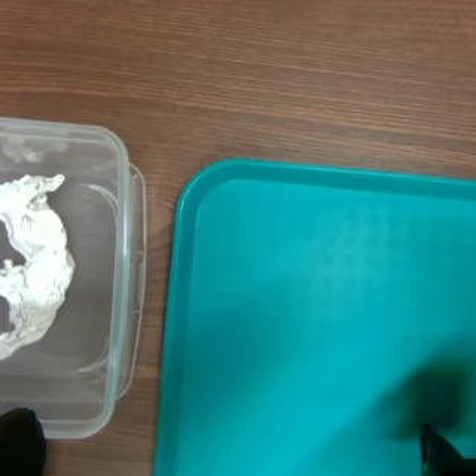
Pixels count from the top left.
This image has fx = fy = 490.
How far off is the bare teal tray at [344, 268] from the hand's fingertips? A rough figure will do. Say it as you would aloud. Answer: thirty-one centimetres
